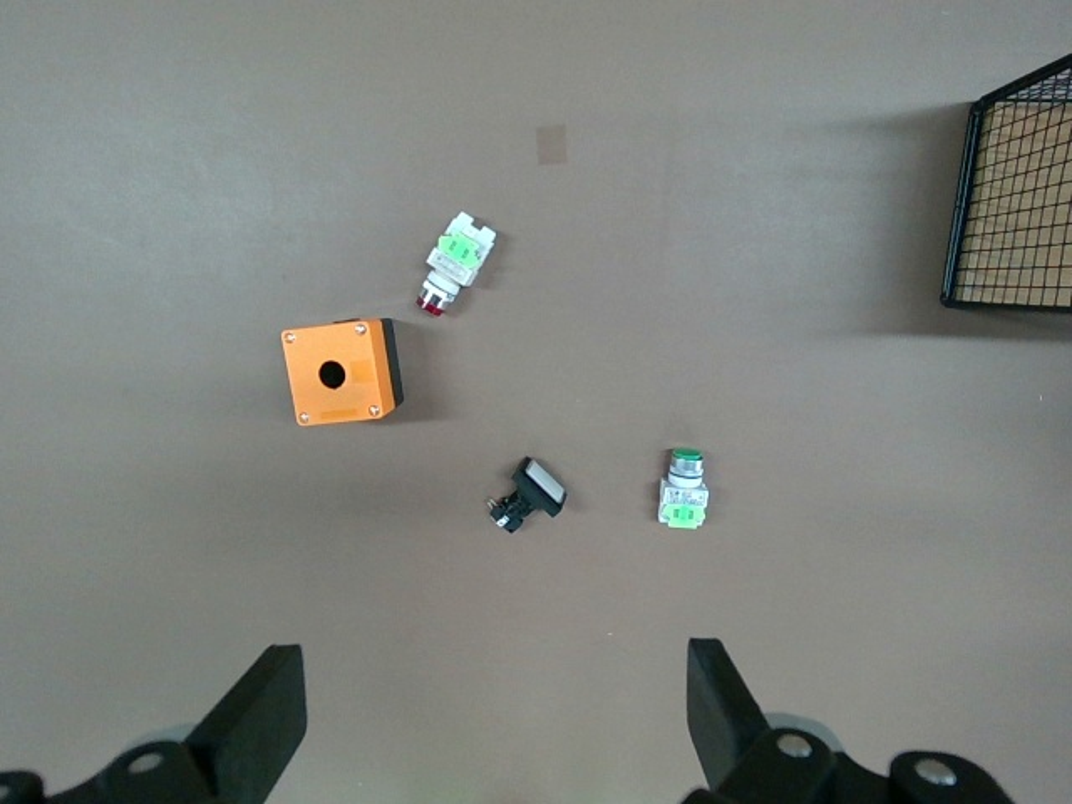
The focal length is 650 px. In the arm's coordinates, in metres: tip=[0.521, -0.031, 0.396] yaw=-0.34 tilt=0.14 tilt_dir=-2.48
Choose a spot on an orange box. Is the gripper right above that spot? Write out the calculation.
Orange box: at (344, 376)
Where the gripper would land: (564, 384)
Gap right in the image ≈ -0.169 m
Gap up in the image ≈ 0.019 m
Image right, in the arm's axes = (cos(yaw), sin(yaw)) = (cos(-0.34), sin(-0.34)) = (0.943, -0.333)
Image up, in the arm's axes = (-sin(yaw), cos(yaw)) = (0.333, 0.943)
Move = gap right × image right + gap up × image up = -0.169 × (0.943, -0.333) + 0.019 × (0.333, 0.943) = (-0.153, 0.074) m
New position = tip + move = (0.521, -0.031) + (-0.153, 0.074) = (0.368, 0.043) m
Distance to move = √((-0.153)² + 0.074²) = 0.170 m
Lined up (within 0.02 m)? 0.170 ≥ 0.02, so no
